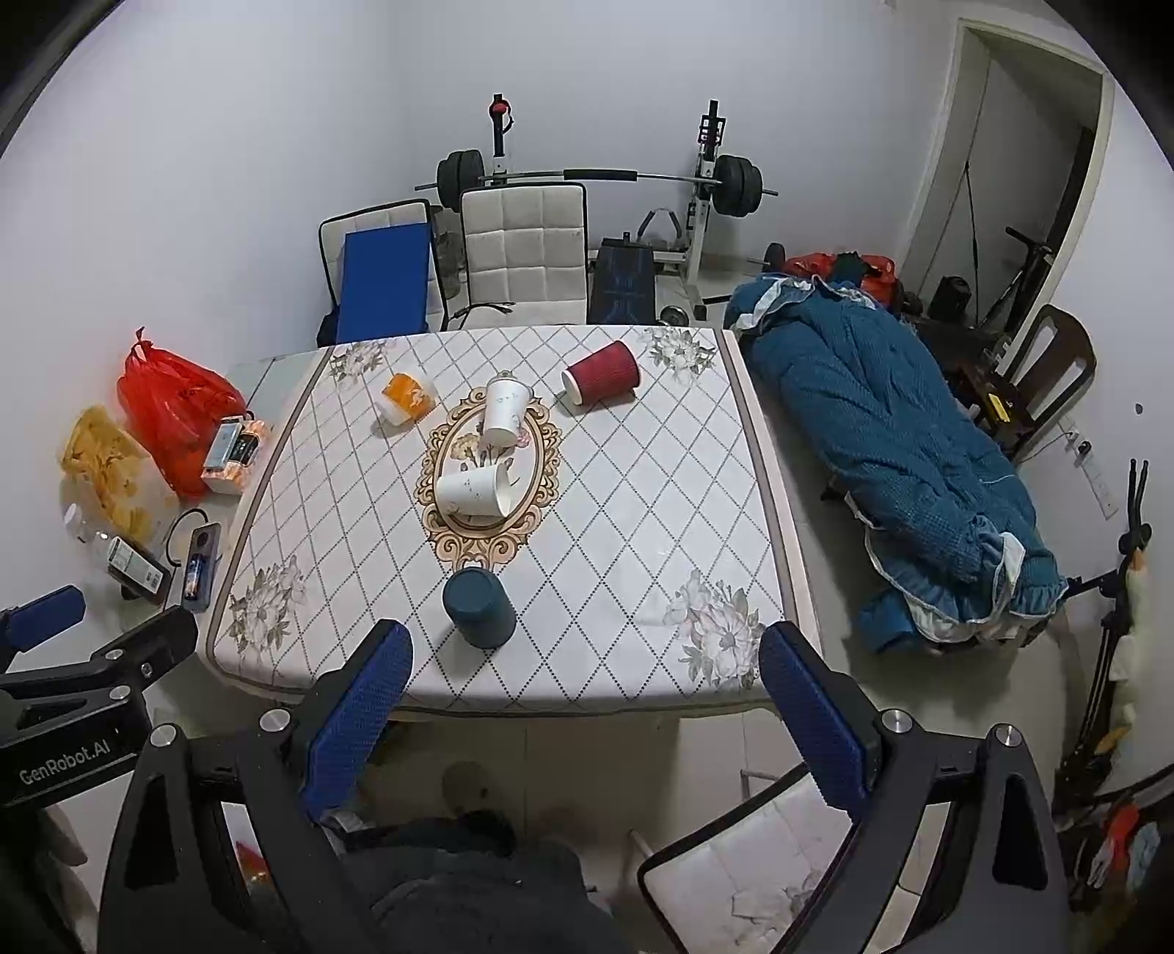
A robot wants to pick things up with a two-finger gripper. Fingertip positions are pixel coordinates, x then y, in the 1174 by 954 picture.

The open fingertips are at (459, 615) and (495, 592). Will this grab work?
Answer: No

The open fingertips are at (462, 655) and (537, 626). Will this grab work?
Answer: No

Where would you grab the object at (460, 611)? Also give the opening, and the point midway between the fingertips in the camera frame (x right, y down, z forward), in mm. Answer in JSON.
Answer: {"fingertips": [[443, 622], [511, 584]], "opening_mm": 86, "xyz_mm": [-114, 114, 473]}

